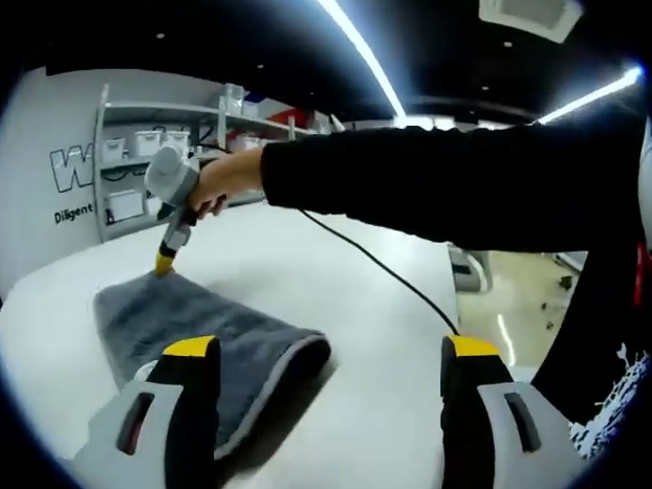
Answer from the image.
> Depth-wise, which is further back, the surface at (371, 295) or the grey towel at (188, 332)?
The surface at (371, 295).
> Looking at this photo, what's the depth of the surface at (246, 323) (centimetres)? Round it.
About 21cm.
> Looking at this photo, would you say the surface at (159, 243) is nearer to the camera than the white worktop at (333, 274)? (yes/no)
No.
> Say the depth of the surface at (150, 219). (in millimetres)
About 1791mm.
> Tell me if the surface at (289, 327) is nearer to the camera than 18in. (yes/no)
Yes.
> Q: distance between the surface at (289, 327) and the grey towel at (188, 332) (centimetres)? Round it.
About 11cm.
